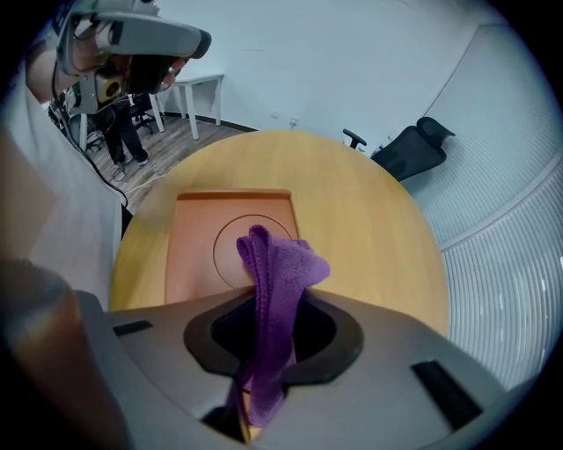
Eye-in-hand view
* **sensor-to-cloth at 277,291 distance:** 0.080 metres
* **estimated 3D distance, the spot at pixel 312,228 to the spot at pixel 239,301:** 0.203 metres
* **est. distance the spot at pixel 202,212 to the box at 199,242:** 0.035 metres
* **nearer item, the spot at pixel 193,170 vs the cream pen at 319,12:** not found
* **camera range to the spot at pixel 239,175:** 0.272 metres
